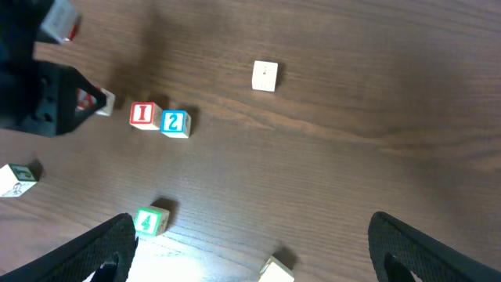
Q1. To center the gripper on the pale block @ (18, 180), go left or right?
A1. Left.

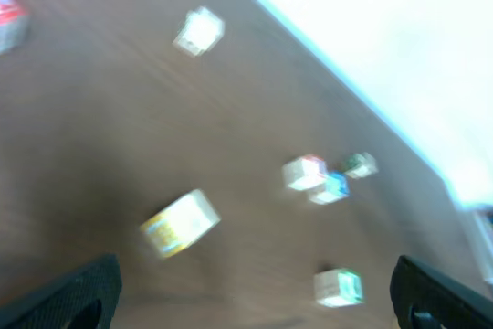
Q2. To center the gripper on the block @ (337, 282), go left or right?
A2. Right.

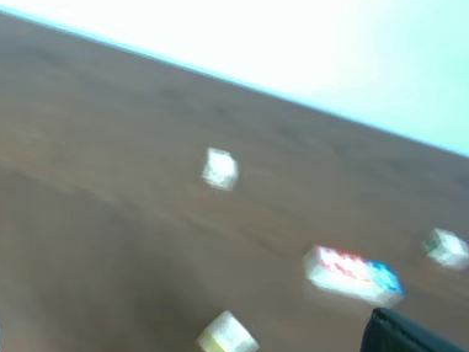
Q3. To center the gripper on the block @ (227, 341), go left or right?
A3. Right.

